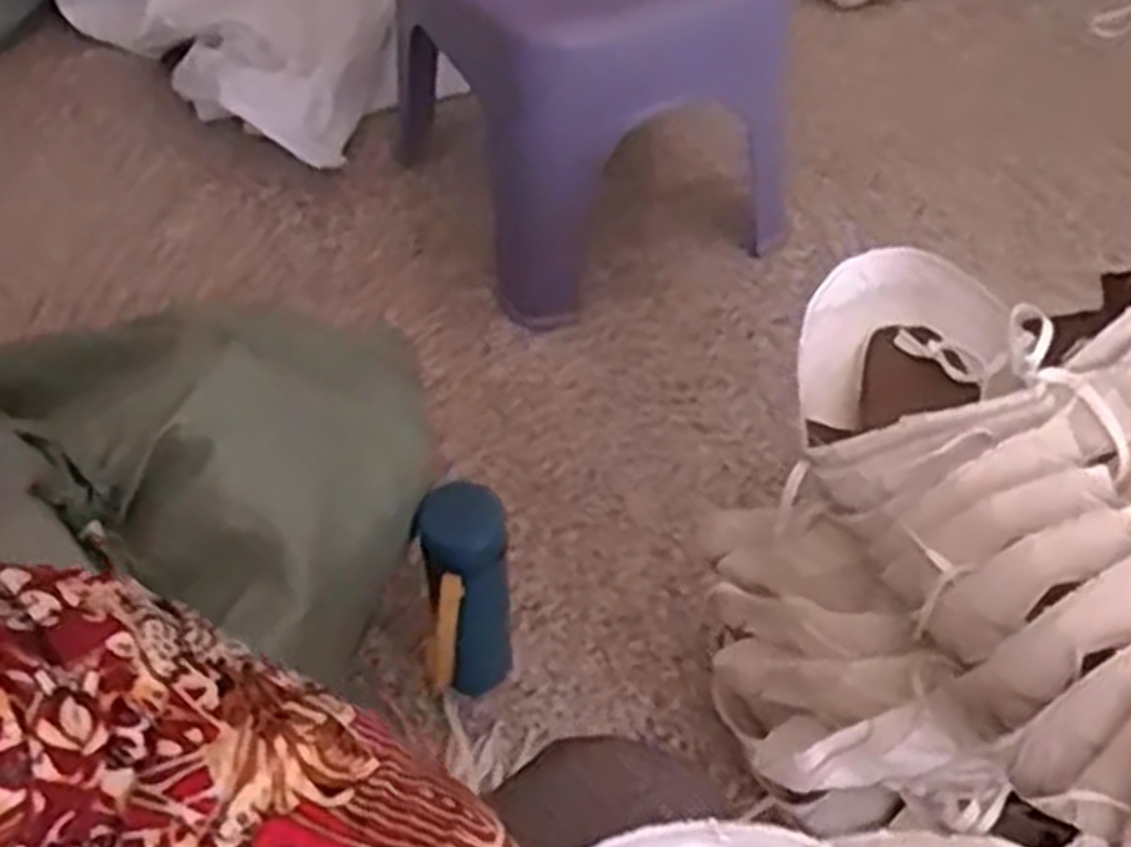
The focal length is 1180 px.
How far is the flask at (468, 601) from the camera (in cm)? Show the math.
Opposite edges: (452, 481), (478, 697)
Real size ~ 17.0 cm
Size in the image = sqrt((478 - 452)**2 + (697 - 481)**2) = 218 px
Distance = focal length * real size / size in the image = 1180 * 17.0 / 218 = 92.0 cm
